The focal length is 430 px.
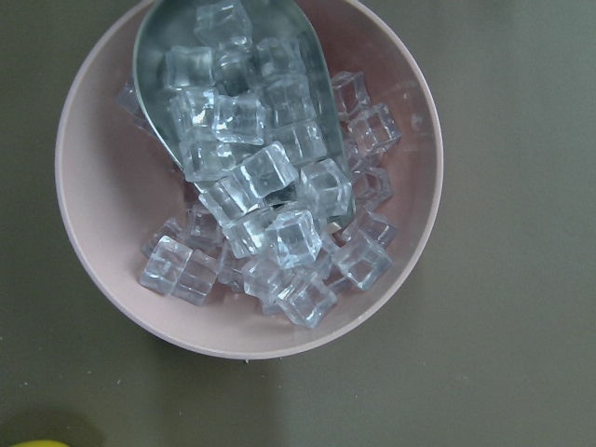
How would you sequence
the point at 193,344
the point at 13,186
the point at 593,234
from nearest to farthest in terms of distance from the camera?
the point at 193,344, the point at 593,234, the point at 13,186

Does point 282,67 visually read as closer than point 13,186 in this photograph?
Yes

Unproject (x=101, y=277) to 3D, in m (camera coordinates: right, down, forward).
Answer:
(-0.105, 0.030, 0.229)

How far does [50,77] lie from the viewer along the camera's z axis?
0.32 m

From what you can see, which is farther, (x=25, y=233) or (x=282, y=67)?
(x=25, y=233)

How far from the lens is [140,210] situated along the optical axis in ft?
0.92

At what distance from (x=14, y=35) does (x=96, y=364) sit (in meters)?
0.26

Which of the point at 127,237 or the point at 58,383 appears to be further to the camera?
the point at 58,383

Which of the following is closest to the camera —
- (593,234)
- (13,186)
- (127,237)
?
(127,237)

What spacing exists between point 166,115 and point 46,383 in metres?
0.24

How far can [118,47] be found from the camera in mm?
234

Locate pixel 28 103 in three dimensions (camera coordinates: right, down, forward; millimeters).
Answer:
(-205, -90, 325)

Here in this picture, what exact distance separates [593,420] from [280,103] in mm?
316

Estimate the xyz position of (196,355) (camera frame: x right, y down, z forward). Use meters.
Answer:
(-0.076, 0.101, 0.324)

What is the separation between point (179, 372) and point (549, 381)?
273 millimetres

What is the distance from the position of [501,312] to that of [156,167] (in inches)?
10.51

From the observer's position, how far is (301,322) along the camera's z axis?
244 millimetres

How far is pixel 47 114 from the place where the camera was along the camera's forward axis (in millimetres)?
324

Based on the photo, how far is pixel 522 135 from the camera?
308mm

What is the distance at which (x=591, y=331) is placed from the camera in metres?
0.31

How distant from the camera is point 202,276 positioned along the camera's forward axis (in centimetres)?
26.1

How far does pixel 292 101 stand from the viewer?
23.1cm

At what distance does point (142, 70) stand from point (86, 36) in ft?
0.45
